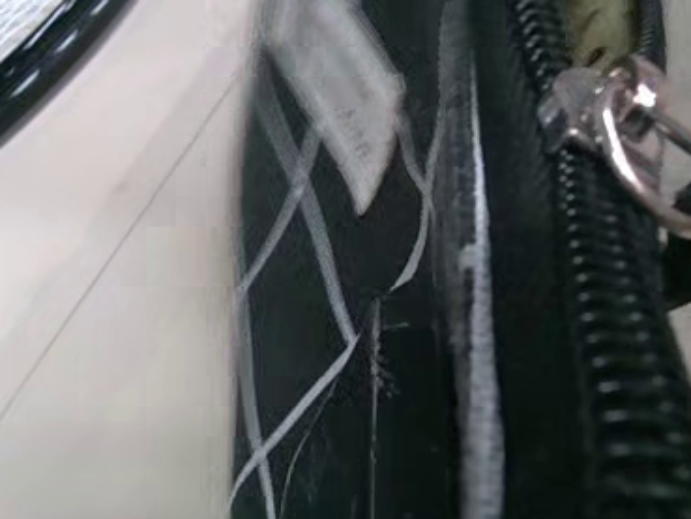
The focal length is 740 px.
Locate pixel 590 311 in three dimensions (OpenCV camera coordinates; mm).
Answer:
(21, 5, 63)

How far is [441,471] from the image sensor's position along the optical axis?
66 mm

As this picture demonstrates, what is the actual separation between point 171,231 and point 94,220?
40 millimetres

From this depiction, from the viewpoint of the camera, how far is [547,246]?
0.066 metres

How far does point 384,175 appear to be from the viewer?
0.415 ft

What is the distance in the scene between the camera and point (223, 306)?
20.5 centimetres

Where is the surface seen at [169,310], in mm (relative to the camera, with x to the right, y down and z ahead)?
(-50, 15, 215)

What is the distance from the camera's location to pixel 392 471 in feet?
0.217

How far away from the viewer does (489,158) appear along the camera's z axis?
0.244 feet

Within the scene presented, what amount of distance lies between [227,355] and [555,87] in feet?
0.455

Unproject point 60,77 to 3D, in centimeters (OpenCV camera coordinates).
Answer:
(-13.2, -8.5, 34.8)

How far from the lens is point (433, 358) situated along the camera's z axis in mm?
72

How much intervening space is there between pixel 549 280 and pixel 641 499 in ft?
0.065

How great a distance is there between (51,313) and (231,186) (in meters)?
0.070

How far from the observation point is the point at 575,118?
0.069 meters

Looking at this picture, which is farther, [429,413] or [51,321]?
[51,321]

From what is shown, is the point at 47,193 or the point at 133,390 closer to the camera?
the point at 133,390

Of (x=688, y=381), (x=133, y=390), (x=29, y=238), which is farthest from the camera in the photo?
(x=29, y=238)

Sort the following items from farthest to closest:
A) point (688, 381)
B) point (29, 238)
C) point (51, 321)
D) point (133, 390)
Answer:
point (29, 238)
point (51, 321)
point (133, 390)
point (688, 381)

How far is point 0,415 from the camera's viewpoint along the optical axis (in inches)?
8.51

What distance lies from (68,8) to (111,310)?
186mm

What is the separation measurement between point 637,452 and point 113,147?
265 millimetres

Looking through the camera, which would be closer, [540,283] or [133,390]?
[540,283]
